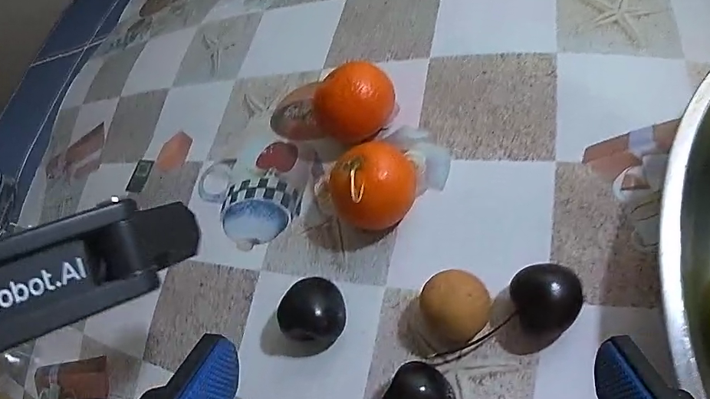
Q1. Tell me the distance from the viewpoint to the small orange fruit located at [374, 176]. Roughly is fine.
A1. 19 cm

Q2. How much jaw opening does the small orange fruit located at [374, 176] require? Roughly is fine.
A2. 4 cm

